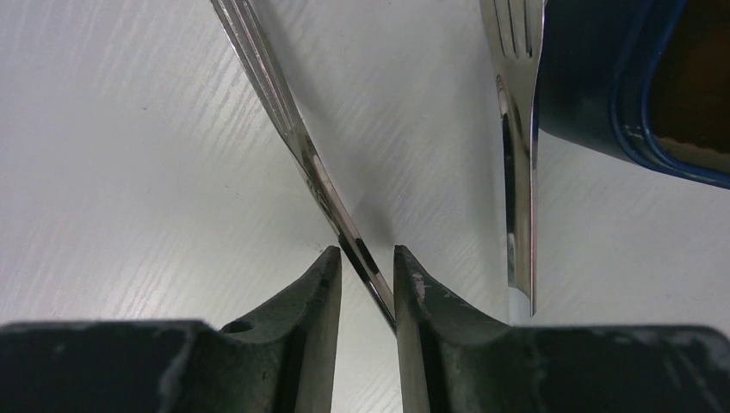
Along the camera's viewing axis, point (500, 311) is 17.0cm out.
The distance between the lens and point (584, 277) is 16.5cm.
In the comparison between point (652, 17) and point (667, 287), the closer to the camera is point (652, 17).
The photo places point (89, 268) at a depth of 15.6cm.
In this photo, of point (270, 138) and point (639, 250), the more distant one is point (639, 250).
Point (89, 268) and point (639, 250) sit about 23.7cm from each other.
